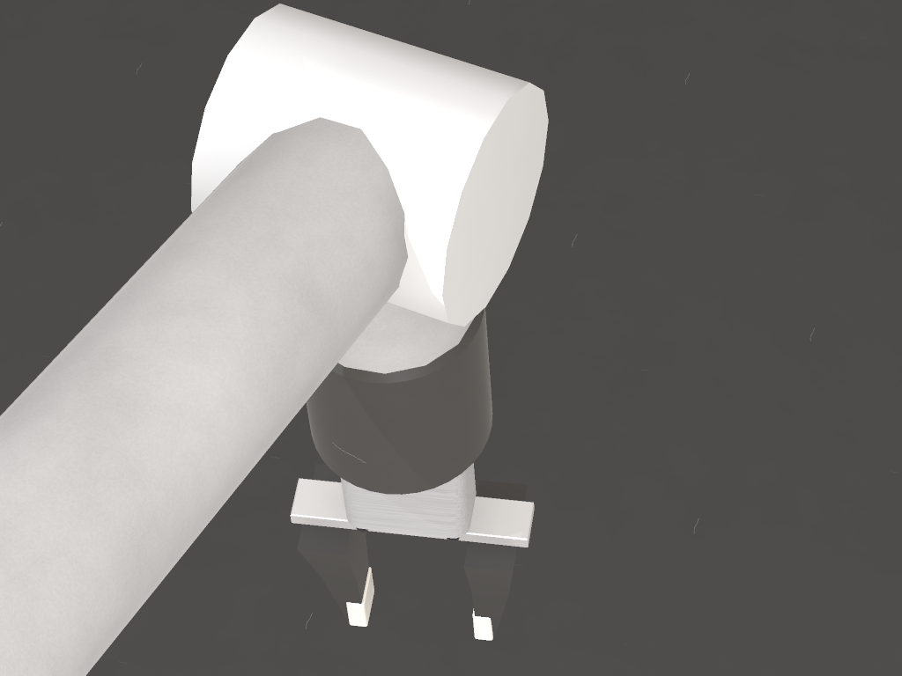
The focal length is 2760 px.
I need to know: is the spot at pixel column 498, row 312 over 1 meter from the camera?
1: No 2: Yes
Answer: 2
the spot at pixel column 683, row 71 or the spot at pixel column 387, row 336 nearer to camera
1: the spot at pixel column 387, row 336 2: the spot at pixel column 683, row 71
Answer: 1
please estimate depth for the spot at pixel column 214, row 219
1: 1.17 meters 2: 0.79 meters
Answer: 2
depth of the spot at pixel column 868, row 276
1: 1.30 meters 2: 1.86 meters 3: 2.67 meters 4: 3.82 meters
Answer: 3
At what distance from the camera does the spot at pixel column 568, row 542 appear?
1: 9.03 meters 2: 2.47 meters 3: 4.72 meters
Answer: 2
